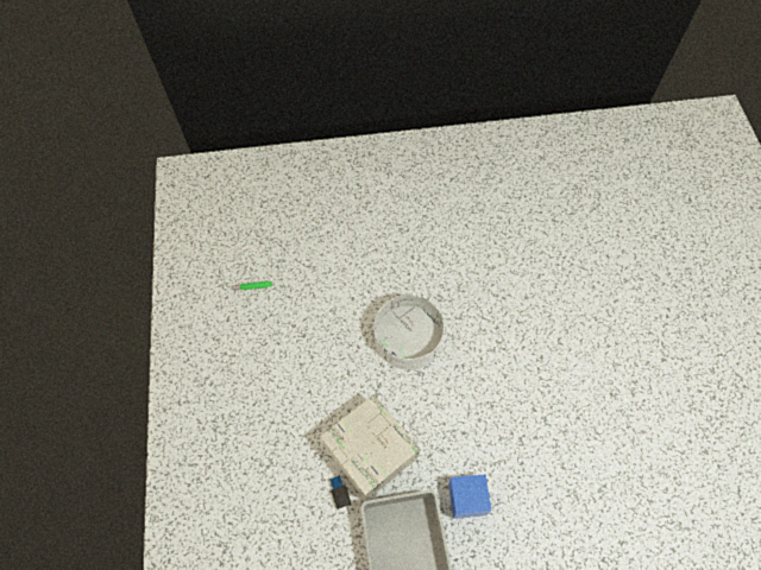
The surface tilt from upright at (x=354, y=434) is 90°.
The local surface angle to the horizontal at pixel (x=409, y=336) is 0°.
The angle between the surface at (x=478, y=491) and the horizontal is 0°.
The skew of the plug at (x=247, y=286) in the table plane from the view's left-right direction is 7°.
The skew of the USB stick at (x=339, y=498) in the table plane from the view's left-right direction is 70°.
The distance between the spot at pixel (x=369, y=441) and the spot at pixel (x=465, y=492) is 11 cm.
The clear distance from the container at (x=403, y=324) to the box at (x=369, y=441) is 5 cm.
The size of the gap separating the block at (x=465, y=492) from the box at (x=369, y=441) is 4 cm.
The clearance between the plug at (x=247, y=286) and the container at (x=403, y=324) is 14 cm.
